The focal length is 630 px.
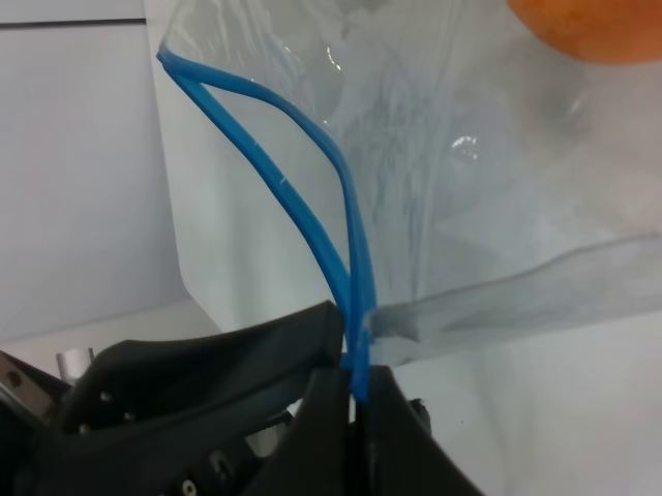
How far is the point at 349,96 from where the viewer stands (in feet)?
1.191

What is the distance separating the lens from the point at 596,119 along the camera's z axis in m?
0.227

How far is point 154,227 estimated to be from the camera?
837 mm

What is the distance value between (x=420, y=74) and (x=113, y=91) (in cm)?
53.4

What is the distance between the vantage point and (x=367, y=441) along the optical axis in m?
0.092

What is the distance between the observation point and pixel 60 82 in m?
0.708

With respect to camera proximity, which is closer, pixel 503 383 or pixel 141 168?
pixel 503 383

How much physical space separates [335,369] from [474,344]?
8.17 inches

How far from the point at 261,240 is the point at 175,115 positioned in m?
0.222

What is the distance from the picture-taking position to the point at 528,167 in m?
0.257

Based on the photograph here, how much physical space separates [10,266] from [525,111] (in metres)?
0.702

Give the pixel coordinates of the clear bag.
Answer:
(497, 155)

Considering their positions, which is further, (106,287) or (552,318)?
(106,287)

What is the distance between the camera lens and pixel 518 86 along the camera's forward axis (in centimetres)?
25.4

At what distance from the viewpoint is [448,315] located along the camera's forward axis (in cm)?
31.8

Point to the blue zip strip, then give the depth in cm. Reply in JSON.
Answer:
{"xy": [301, 176], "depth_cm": 43.2}

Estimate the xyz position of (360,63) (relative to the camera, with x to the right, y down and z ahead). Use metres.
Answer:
(0.015, -0.102, 0.346)

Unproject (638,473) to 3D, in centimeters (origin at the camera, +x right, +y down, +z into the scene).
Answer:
(11.7, 8.6, 24.4)

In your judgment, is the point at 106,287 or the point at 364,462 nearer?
the point at 364,462
